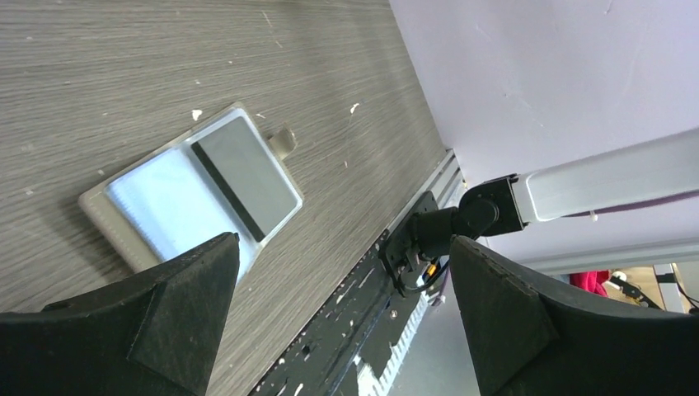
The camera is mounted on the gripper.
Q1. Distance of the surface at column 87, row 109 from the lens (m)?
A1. 0.205

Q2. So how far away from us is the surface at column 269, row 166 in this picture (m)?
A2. 0.289

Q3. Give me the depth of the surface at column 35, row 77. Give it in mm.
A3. 188

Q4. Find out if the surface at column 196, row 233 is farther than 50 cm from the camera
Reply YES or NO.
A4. NO

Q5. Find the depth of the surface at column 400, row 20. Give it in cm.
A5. 66.8

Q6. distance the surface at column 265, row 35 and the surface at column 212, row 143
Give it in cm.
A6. 15.7

